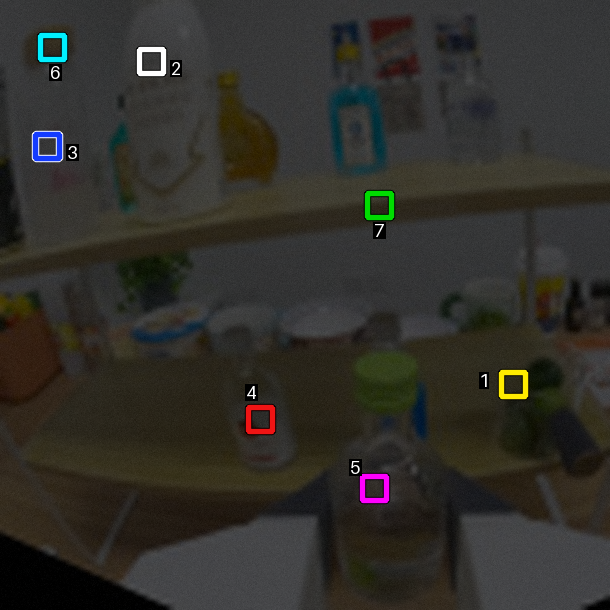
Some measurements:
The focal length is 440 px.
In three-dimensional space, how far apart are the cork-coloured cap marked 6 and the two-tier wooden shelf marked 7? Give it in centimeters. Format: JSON {"answer_cm": 23.0}
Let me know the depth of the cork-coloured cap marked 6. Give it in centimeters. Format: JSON {"answer_cm": 20.0}
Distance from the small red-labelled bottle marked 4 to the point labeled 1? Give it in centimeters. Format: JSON {"answer_cm": 15.3}
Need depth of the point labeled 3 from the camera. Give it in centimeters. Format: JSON {"answer_cm": 21.7}
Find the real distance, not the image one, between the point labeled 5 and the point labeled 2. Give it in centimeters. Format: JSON {"answer_cm": 21.1}
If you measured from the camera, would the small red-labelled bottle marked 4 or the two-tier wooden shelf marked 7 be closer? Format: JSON {"answer": "two-tier wooden shelf"}
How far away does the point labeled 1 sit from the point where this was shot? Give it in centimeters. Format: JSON {"answer_cm": 23.4}
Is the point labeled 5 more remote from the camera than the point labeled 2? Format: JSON {"answer": false}
